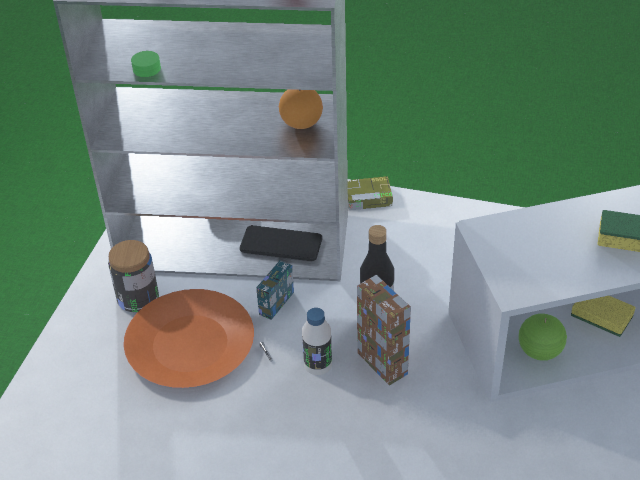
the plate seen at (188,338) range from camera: 189 cm.
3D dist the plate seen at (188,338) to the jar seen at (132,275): 15 cm.
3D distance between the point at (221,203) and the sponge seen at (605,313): 72 cm.
